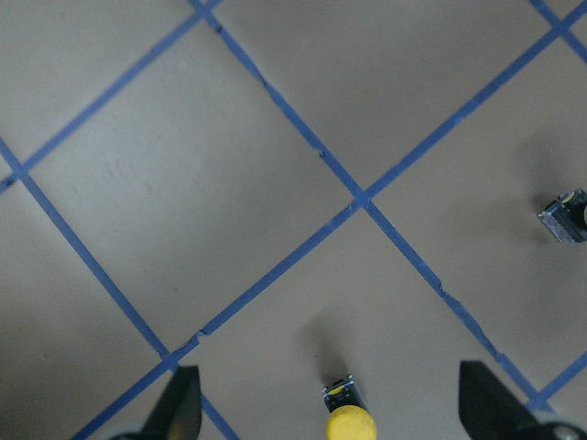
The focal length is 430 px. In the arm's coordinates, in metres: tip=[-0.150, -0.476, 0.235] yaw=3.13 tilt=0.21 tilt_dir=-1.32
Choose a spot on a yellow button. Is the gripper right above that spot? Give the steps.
Yellow button: pixel (351, 422)
Going straight down, the gripper lands at: (324, 305)
Error right in the image ≈ 0.019 m
Error up in the image ≈ -0.081 m
Image right, in the arm's axes = (cos(yaw), sin(yaw)) = (cos(3.13), sin(3.13)) = (-1.000, 0.012)
Image up, in the arm's axes = (-sin(yaw), cos(yaw)) = (-0.012, -1.000)
Move = error right × image right + error up × image up = 0.019 × (-1.000, 0.012) + (-0.081) × (-0.012, -1.000) = (-0.018, 0.081) m
Target = tip + move = (-0.150, -0.476) + (-0.018, 0.081) = (-0.168, -0.395) m
Length of the move = √((-0.018)² + 0.081²) = 0.083 m
Lined up (within 0.02 m)? 0.083 ≥ 0.02, so no
